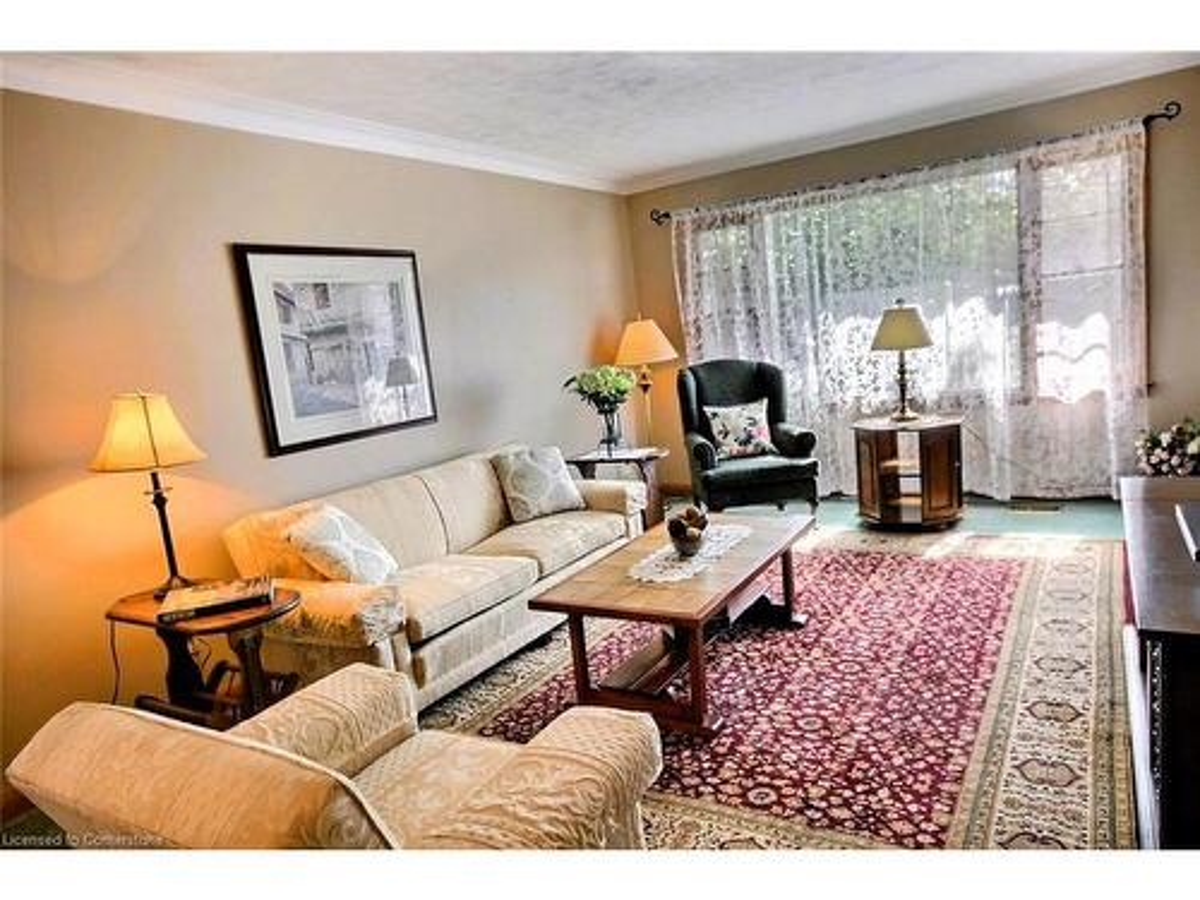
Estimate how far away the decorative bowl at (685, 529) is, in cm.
296.1
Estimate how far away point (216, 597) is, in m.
2.465
